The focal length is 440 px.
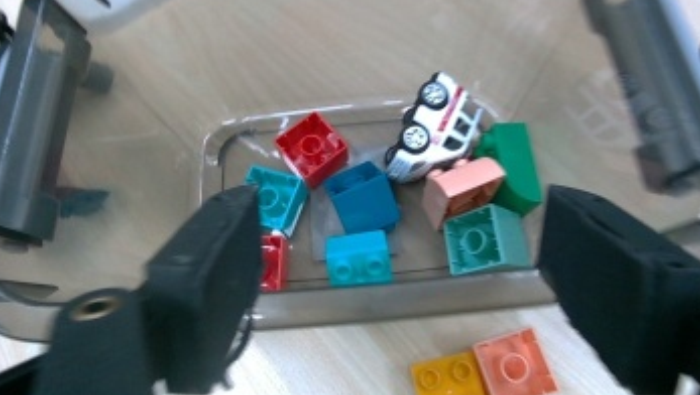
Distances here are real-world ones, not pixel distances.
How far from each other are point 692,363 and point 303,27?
30.6 centimetres

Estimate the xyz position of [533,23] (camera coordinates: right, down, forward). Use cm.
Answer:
(9.3, -8.9, 21.6)

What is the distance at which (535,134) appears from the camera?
0.238 m

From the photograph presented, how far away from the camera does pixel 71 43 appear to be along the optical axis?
18.5 centimetres

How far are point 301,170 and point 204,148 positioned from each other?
0.260 ft

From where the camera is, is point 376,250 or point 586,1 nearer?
point 586,1

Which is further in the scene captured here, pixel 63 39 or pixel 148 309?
pixel 63 39

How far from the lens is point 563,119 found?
0.685ft

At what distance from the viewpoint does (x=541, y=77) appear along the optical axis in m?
0.224

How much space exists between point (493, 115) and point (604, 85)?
0.353ft

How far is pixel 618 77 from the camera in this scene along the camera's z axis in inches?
6.47

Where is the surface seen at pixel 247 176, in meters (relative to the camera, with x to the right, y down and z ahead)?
(-0.065, -0.014, 0.279)

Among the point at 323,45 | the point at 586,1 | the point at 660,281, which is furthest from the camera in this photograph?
the point at 323,45

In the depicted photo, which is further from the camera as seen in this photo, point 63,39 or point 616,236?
point 63,39

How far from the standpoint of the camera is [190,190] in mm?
281

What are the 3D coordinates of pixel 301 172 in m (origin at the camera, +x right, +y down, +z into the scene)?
(-0.027, -0.015, 0.252)

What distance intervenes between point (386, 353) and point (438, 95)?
0.142 metres

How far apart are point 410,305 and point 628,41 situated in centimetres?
12.8

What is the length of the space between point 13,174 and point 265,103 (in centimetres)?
16.7

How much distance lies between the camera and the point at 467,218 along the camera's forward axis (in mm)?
238

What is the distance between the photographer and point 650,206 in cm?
14.8

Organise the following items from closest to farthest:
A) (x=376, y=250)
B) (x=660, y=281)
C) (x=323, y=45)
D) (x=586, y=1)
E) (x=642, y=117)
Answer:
(x=660, y=281) → (x=642, y=117) → (x=586, y=1) → (x=376, y=250) → (x=323, y=45)

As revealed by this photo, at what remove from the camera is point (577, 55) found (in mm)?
190
